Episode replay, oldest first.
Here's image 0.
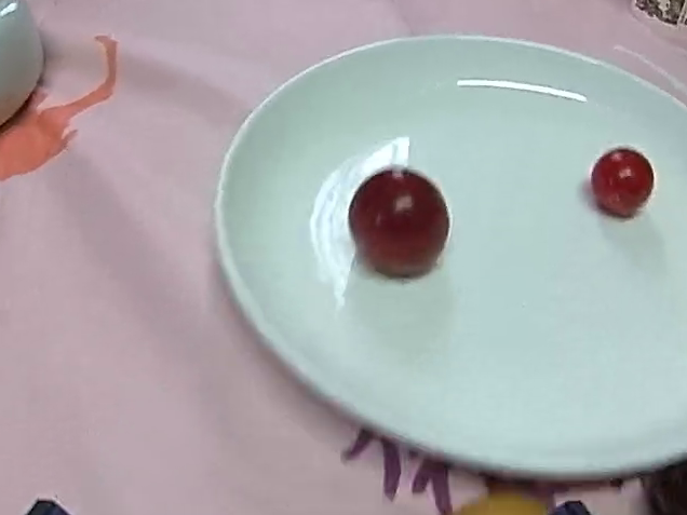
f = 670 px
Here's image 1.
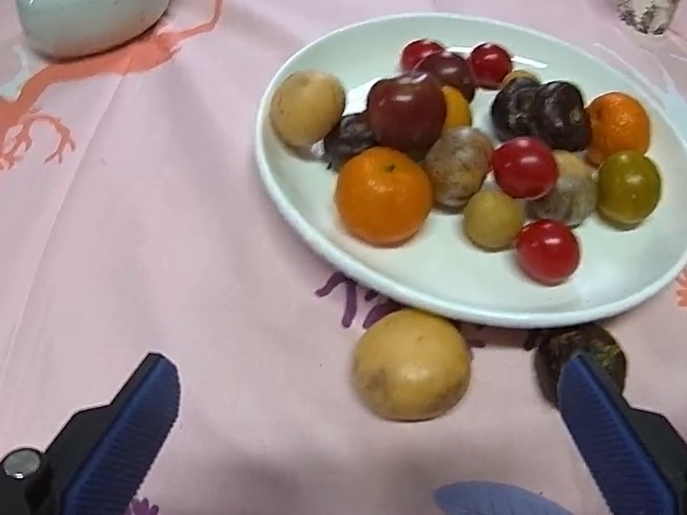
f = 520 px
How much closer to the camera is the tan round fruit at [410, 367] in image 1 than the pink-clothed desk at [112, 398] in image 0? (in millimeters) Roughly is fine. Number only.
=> 61
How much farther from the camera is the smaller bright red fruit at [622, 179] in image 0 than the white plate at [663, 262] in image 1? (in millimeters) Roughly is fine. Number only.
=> 47
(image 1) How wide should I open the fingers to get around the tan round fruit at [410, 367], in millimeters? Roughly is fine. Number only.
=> 46
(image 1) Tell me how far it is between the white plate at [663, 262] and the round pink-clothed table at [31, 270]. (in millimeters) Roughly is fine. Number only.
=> 320
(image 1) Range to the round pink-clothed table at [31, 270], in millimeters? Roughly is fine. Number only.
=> 227
